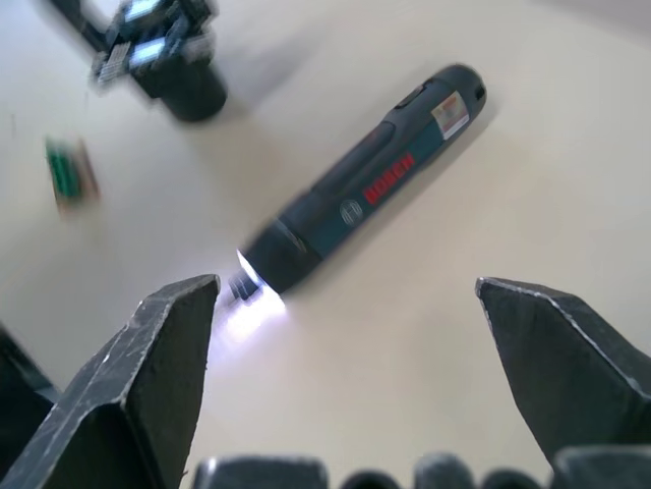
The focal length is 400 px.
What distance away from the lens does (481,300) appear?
4.11 inches

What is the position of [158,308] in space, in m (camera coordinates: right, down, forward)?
(-0.031, 0.012, 0.074)

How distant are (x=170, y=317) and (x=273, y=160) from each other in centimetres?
19.5

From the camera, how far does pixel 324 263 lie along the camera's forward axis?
0.733ft

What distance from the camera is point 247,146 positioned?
264mm

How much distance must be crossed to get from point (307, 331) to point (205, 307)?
0.126 m

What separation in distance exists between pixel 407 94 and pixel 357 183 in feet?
0.262

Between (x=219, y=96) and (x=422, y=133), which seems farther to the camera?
(x=219, y=96)

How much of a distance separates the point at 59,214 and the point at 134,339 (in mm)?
263

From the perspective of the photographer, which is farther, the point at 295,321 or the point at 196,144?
the point at 196,144

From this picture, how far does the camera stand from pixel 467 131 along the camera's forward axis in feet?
0.753

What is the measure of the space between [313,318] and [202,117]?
6.32 inches

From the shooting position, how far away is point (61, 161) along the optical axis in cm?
28.3

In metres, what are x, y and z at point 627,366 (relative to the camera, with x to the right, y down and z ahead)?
(0.046, 0.019, 0.060)

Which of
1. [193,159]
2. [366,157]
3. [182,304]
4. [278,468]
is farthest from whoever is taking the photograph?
[193,159]

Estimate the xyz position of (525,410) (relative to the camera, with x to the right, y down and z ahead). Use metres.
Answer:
(0.041, 0.035, 0.082)

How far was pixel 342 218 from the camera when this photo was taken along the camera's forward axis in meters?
0.207

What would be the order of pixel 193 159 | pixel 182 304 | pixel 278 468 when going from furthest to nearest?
pixel 193 159 → pixel 182 304 → pixel 278 468

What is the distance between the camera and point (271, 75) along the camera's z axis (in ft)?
0.913

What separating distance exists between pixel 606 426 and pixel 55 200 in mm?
328

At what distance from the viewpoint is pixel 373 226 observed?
226mm

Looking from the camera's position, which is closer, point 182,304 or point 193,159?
point 182,304

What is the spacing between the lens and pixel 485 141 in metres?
0.225
